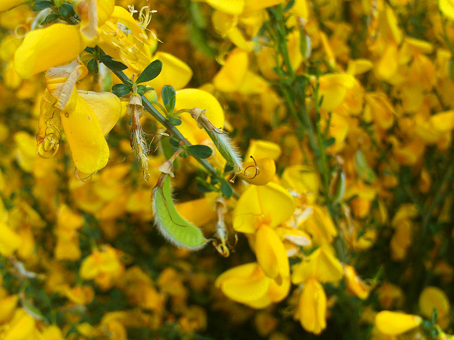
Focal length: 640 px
Prompt: The yellow petal located at (85, 137), length end to end?
Response: 18 mm.

Prompt: Can you estimate how wide the green stem located at (171, 127) actually is?
Response: 2 mm.

Prompt: Quick one: is the yellow flower located at (76, 118) under 34 mm wide? Reply YES or NO.
Response: YES.

